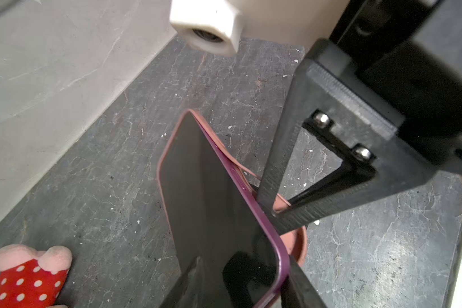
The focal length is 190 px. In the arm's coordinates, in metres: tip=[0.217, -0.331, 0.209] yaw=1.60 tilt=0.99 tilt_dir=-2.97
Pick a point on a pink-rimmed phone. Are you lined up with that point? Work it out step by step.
Pink-rimmed phone: at (222, 229)
Where the gripper would land if lowered straight down: (241, 269)
Offset right in the picture ≈ -0.011 m
Offset up in the picture ≈ 0.019 m
Picture right, in the arm's axes = (cos(yaw), sin(yaw)) = (cos(1.60), sin(1.60)) = (-0.029, 1.000)
Picture up, in the arm's axes = (-sin(yaw), cos(yaw)) = (-1.000, -0.029)
Move = offset right × picture right + offset up × picture up = -0.011 × (-0.029, 1.000) + 0.019 × (-1.000, -0.029) = (-0.019, -0.012) m
Target = tip + move = (0.217, -0.331) + (-0.019, -0.012) = (0.198, -0.343) m
Distance to move = √((-0.019)² + (-0.012)²) = 0.022 m
Lined up (within 0.02 m)? 0.022 ≥ 0.02, so no
